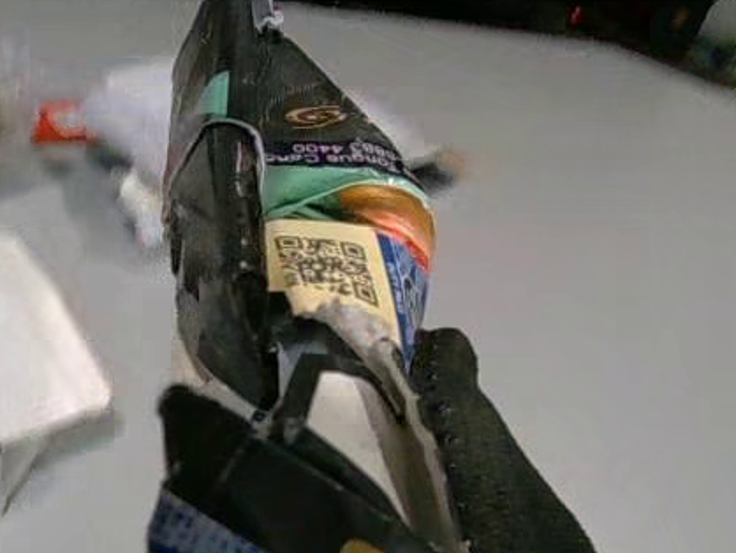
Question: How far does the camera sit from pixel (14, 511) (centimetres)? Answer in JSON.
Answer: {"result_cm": 14.9}

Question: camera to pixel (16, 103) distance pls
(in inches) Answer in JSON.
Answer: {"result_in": 10.5}

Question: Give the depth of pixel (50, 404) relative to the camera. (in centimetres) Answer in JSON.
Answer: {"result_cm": 15.3}

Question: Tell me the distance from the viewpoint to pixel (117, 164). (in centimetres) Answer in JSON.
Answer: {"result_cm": 30.6}

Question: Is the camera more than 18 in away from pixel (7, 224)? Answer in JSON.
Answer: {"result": false}

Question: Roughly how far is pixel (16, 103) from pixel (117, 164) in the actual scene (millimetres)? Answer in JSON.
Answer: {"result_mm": 50}

